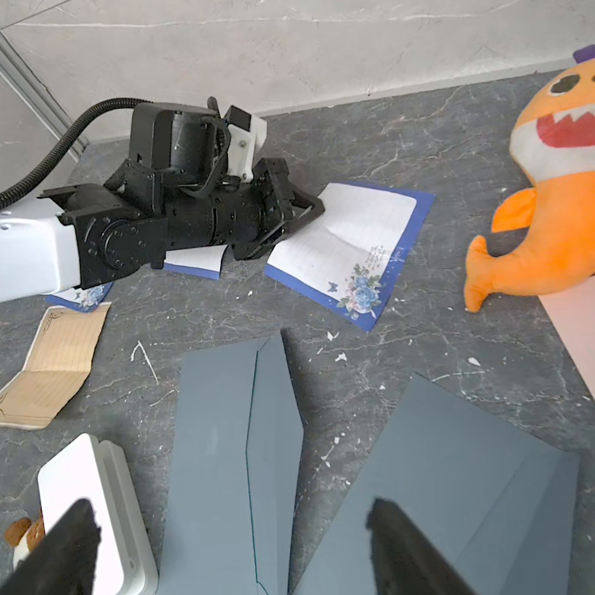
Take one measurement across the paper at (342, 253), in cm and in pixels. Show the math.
Actual size ≈ 14.8 cm
Edges: (316, 300), (380, 188)
Size in pixels = √((380 − 316)² + (300 − 188)²) = 129 px
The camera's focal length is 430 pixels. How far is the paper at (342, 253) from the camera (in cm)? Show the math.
Distance from the camera = focal length × actual size ÷ size in pixels = 430 × 14.8 ÷ 129 = 49.3 cm
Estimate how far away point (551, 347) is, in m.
0.34
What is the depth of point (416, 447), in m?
0.35
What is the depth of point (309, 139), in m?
0.59
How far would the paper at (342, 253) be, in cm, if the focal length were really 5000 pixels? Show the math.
Distance from the camera = focal length × actual size ÷ size in pixels = 5000 × 14.8 ÷ 129 = 573.6 cm
